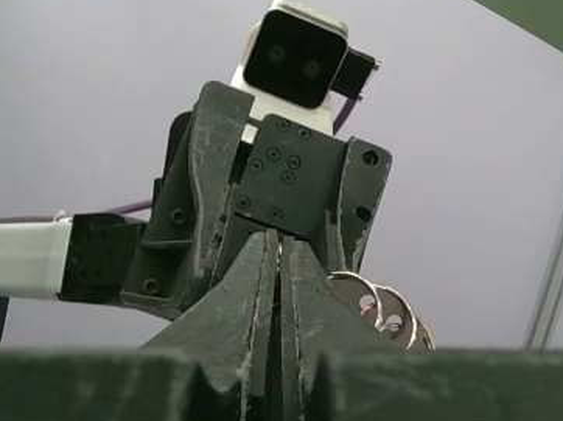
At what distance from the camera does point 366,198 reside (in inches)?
10.12

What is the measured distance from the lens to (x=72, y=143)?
72.1 centimetres

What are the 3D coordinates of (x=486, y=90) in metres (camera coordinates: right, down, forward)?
(0.305, -0.179, 0.895)

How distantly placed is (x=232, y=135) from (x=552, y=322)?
0.860 meters

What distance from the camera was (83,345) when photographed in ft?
2.437

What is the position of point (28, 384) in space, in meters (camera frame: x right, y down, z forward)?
(-0.014, 0.010, 0.034)

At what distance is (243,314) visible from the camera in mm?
96

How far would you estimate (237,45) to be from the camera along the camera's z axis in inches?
30.28

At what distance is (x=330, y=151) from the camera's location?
27.8cm

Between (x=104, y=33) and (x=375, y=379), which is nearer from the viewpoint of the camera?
(x=375, y=379)

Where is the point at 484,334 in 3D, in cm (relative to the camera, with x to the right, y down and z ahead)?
(31.2, 19.1, 94.1)

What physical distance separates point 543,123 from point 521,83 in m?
0.075

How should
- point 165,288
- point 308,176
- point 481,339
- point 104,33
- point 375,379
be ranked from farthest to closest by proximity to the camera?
point 481,339 > point 104,33 > point 308,176 > point 165,288 > point 375,379

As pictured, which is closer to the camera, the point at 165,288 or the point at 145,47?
the point at 165,288

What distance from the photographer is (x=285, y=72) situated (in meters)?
0.291

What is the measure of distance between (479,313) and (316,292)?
891mm

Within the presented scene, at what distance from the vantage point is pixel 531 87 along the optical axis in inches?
36.27

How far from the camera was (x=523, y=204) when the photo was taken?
3.077 feet

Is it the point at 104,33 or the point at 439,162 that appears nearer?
the point at 104,33

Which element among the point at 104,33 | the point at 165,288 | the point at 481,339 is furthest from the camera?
the point at 481,339

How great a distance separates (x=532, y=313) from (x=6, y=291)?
0.798 m

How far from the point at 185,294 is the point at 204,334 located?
12.8cm

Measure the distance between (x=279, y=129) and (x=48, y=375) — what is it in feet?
0.807
